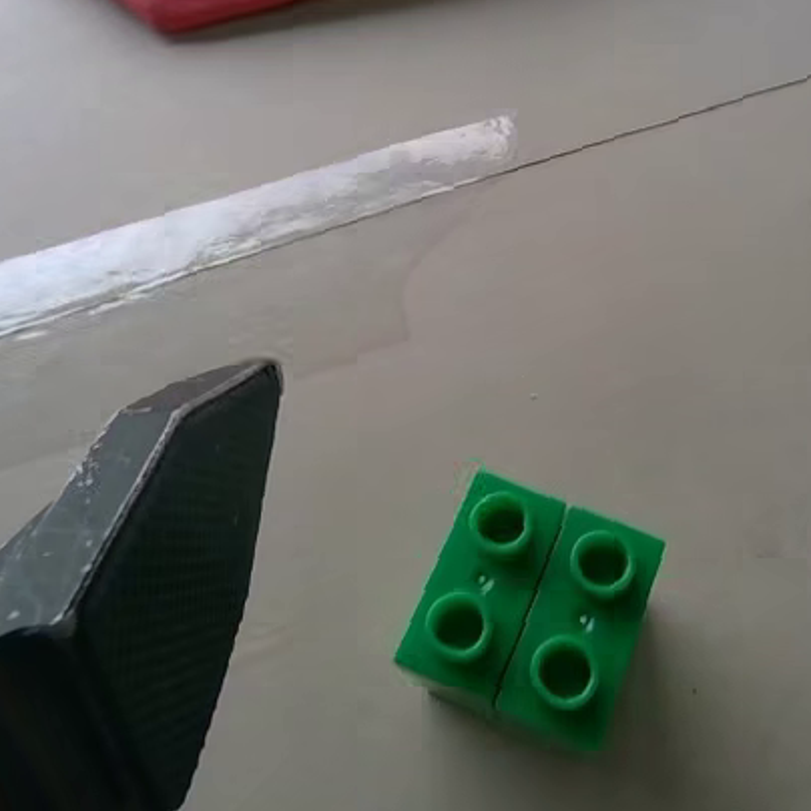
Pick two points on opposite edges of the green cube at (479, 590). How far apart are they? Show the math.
Real size ≈ 1.6 cm
Edge pixels: (432, 570), (527, 610)
Size in the image = √((527 − 432)² + (610 − 570)²) = 103 px
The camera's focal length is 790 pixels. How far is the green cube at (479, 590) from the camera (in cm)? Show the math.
Depth = focal length × real size / size in the image = 790 × 1.6 / 103 = 12.3 cm
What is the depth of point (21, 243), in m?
0.207
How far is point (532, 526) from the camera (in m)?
0.123
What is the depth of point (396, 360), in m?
0.182
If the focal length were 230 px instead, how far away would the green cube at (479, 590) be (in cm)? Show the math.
Depth = focal length × real size / size in the image = 230 × 1.6 / 103 = 3.6 cm
